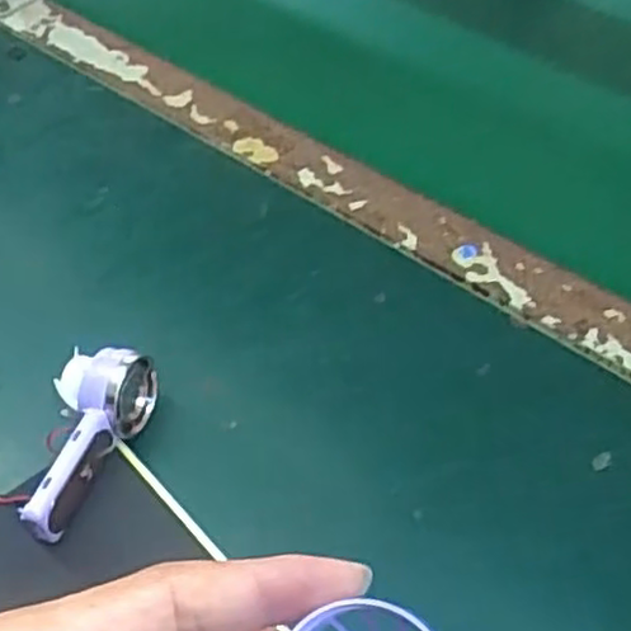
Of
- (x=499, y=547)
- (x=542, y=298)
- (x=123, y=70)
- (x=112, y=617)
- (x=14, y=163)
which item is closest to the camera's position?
(x=112, y=617)

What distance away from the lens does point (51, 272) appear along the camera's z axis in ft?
1.56

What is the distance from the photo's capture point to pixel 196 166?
533 millimetres

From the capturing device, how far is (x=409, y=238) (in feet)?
1.62

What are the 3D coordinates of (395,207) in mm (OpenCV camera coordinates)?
(45, -61, 511)

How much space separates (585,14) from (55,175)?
38.1cm

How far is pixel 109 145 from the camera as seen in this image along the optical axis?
546mm

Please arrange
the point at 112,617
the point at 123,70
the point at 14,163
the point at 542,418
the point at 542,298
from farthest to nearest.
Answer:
the point at 123,70 > the point at 14,163 > the point at 542,298 > the point at 542,418 > the point at 112,617

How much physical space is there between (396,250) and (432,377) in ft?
0.29

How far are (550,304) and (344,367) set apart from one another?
4.50 inches

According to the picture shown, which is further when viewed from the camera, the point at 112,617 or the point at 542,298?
the point at 542,298

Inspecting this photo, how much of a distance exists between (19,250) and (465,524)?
286 mm

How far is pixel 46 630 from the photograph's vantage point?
190 millimetres

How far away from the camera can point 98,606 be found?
19.5 cm

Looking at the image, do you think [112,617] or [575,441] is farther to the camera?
[575,441]

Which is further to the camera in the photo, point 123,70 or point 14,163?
point 123,70

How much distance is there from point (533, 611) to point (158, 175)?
0.32 meters

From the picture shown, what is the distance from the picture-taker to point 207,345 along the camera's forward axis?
446 millimetres

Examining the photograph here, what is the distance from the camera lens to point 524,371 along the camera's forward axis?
17.25 inches

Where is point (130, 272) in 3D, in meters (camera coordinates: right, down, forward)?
(-0.101, -0.023, 0.475)

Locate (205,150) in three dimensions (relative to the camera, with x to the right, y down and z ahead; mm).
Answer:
(-68, -101, 544)

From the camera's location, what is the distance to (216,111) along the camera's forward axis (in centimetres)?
56.6

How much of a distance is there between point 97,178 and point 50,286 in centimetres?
8.8
